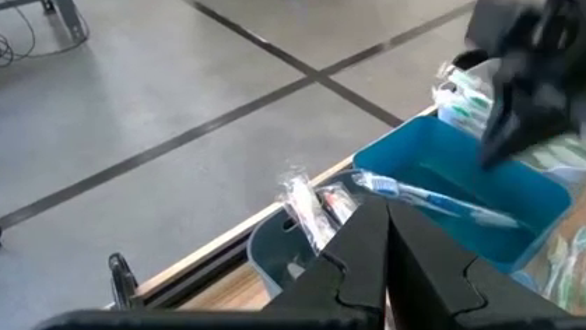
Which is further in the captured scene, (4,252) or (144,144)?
(144,144)

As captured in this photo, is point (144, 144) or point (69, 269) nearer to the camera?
point (69, 269)

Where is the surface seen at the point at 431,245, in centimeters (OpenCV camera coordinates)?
(2.4, 1.4, 7.7)

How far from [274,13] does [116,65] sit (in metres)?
1.049

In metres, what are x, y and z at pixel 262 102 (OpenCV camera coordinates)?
(-0.140, -0.302, 2.211)

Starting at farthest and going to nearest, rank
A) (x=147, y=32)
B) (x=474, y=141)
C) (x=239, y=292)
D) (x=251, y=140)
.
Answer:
(x=147, y=32) > (x=251, y=140) > (x=474, y=141) > (x=239, y=292)

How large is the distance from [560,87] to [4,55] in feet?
9.857

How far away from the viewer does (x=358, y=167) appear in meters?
0.468

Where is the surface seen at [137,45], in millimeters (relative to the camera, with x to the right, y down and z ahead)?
(-901, -707, 2748)

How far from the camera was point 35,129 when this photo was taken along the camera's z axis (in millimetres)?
2150

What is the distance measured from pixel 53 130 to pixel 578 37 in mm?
2234

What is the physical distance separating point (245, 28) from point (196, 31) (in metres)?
0.299

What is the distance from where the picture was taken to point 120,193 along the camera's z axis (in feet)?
5.895

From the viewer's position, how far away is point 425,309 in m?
0.070

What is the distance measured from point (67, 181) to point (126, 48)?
1134 millimetres

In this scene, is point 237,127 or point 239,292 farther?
point 237,127

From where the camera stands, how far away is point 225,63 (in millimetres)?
2526

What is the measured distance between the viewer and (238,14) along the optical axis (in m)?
3.008

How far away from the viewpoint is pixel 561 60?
11.41 inches

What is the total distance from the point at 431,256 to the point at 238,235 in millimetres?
400

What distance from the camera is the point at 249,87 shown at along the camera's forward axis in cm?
232.2

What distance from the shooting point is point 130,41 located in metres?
2.784

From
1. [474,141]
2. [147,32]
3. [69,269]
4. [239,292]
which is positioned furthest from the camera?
[147,32]
